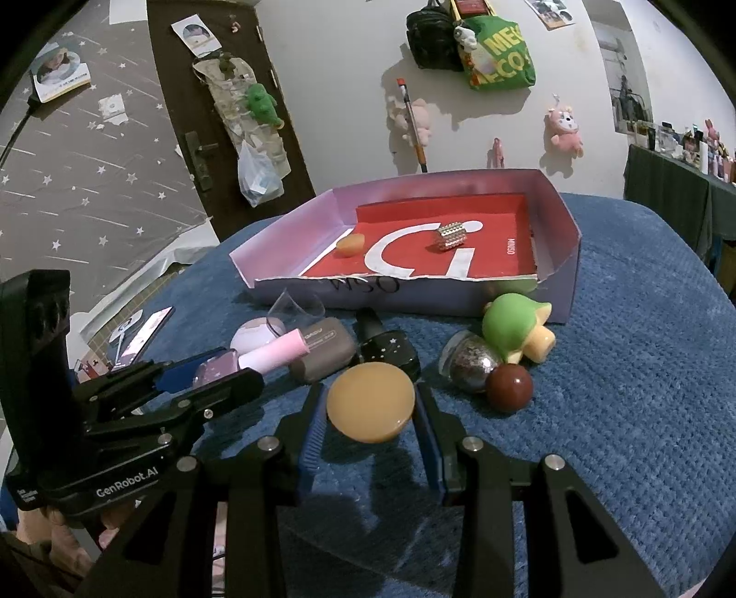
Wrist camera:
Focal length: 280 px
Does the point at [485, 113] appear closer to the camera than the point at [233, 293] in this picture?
no
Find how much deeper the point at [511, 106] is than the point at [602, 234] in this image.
approximately 68.0 cm
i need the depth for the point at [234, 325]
approximately 29.5 cm
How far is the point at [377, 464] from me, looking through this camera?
approximately 13.6 cm
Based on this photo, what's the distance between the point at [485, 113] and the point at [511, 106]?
approximately 14.2 cm
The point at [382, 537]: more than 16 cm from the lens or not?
no
